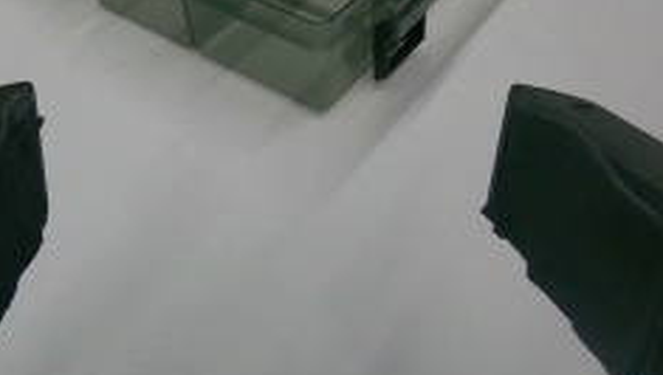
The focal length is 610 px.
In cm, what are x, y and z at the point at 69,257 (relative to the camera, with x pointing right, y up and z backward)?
(-8.2, -2.3, -18.4)

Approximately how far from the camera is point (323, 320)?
6.84 inches

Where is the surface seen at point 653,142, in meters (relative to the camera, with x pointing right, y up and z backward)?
(0.043, 0.006, -0.090)

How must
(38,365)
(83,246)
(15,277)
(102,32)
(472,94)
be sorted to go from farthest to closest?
(102,32) → (472,94) → (83,246) → (38,365) → (15,277)

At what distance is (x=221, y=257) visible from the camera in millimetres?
185

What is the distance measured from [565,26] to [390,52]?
2.91 inches

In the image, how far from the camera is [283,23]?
19.2cm

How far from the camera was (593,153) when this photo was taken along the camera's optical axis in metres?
0.089

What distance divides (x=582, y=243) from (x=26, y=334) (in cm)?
14.8

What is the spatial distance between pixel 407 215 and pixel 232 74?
0.292ft

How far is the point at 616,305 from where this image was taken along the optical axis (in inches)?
3.49

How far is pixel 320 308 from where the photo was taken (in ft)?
0.576

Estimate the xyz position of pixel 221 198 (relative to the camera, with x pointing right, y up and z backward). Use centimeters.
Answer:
(-3.6, -0.4, -19.9)

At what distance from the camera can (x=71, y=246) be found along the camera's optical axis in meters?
0.186

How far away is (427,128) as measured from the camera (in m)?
0.217

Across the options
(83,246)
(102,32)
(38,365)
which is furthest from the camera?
(102,32)

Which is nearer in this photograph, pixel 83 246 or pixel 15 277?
pixel 15 277

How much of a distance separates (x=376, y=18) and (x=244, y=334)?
0.111m

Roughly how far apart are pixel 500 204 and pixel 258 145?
118 millimetres

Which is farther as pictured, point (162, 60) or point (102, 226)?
point (162, 60)

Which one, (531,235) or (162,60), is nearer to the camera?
(531,235)

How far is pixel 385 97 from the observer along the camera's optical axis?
0.742 ft

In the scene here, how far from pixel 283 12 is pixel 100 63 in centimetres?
9.4
